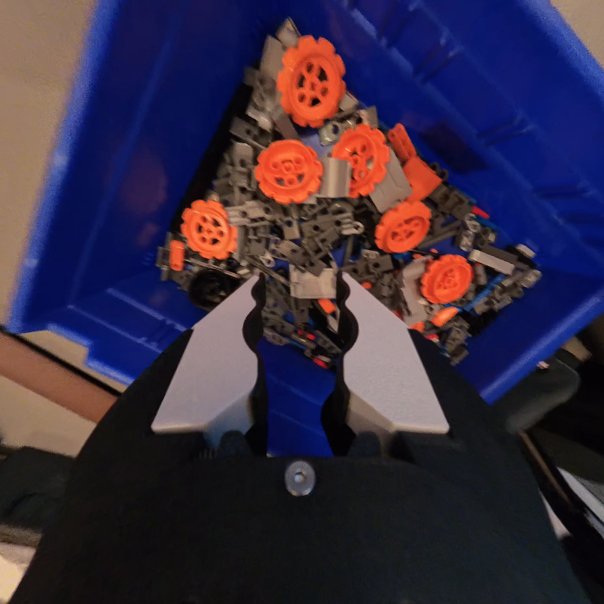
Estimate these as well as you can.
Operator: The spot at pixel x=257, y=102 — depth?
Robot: 6.0 inches
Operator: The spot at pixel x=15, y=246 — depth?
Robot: 7.9 inches
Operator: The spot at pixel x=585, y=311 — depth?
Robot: 6.8 inches
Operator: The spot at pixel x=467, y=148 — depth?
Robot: 5.8 inches
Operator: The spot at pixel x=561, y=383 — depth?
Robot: 9.2 inches
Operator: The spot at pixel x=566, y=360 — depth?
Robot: 8.8 inches
